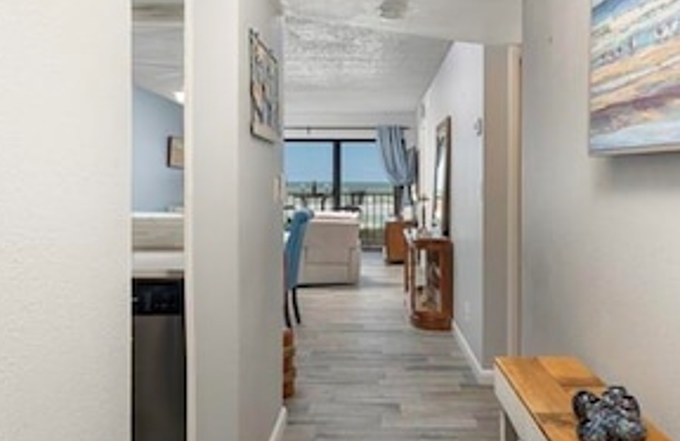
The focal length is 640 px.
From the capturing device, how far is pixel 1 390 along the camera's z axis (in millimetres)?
884

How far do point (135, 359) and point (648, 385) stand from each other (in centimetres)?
194

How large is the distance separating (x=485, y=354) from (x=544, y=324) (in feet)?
5.63

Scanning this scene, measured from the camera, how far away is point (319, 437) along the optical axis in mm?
3366

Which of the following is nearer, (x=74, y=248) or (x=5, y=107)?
(x=5, y=107)

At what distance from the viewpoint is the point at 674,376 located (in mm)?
1443

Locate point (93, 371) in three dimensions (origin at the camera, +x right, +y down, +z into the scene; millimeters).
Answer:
(-436, 263, 1189)

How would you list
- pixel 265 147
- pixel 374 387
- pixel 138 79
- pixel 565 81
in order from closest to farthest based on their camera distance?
1. pixel 565 81
2. pixel 265 147
3. pixel 374 387
4. pixel 138 79

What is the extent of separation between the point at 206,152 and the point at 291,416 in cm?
190

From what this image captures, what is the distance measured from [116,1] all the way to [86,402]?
73 centimetres

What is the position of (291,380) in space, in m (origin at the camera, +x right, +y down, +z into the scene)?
(-0.28, 0.94, 3.96)

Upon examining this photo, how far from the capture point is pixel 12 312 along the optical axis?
0.90 meters

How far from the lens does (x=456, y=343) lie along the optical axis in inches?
200

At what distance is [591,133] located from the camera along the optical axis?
5.87 feet

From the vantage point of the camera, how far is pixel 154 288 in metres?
2.68

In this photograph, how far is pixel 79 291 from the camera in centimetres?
111

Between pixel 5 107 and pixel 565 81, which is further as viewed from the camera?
pixel 565 81

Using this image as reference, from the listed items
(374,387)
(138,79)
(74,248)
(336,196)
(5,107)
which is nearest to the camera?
(5,107)

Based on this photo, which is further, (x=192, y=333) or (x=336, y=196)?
(x=336, y=196)

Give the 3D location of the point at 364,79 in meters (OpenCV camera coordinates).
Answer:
(0.27, -1.49, 6.58)

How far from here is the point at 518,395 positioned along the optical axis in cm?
176

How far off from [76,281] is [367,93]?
22.1ft

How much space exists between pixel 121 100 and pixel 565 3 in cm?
166
